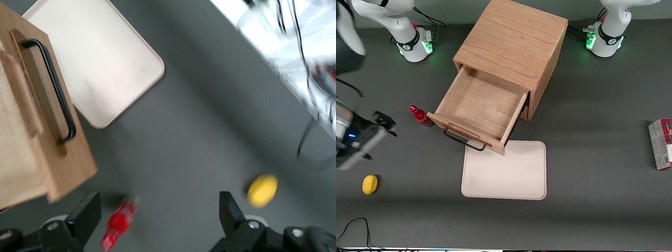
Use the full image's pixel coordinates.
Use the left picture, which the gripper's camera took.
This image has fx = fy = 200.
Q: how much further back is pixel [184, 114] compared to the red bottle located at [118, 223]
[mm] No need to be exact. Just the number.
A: 117
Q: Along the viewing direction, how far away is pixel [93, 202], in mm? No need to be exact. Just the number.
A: 129
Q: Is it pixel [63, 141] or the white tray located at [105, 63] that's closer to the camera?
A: pixel [63, 141]
